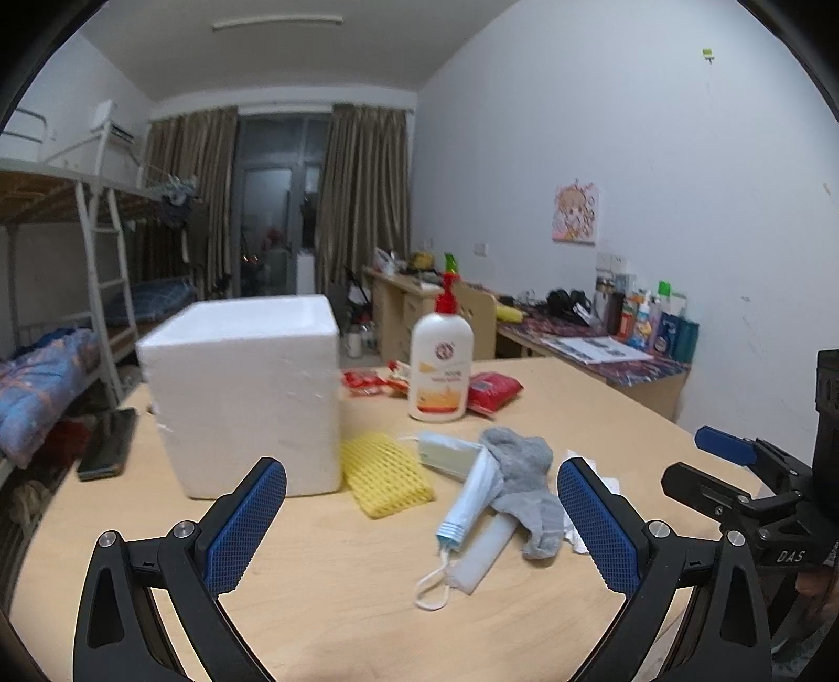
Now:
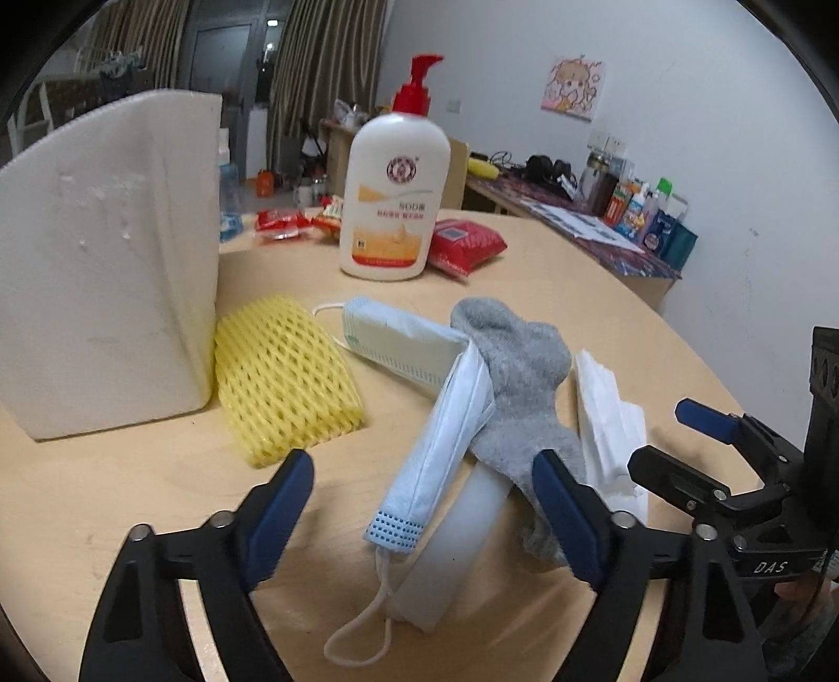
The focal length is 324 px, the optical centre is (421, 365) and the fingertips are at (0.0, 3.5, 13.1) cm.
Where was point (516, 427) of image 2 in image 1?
[519, 494]
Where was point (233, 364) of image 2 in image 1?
[357, 466]
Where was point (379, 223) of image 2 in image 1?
[433, 386]
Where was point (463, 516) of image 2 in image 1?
[488, 537]
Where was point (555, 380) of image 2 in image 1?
[543, 468]
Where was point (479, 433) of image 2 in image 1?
[495, 498]
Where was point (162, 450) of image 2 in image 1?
[310, 510]
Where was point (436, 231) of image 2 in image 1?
[471, 385]
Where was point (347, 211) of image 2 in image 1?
[413, 379]
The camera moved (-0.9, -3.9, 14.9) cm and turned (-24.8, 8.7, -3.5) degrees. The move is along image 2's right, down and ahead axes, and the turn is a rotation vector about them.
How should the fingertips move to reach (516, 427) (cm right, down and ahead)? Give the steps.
In image 1: (519, 494)
Lens distortion: too large to triangulate
Estimated depth ≈ 16.8 cm
Right of the camera ≈ 5.1 cm
Down from the camera ≈ 3.4 cm
From the fingertips = (right, down, depth) - fingertips = (5.1, 3.4, 16.8) - (0.0, 3.5, 13.1) = (5.1, -0.1, 3.7) cm
Would the fingertips close on that exact spot? no
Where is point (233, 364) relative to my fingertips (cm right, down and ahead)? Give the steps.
In image 1: (357, 466)
Lens distortion: too large to triangulate
Estimated depth ≈ 15.3 cm
Right of the camera ≈ -10.1 cm
Down from the camera ≈ 0.0 cm
From the fingertips = (right, down, depth) - fingertips = (-10.1, 0.0, 15.3) - (0.0, 3.5, 13.1) = (-10.1, -3.5, 2.2) cm
Would the fingertips close on that exact spot? no
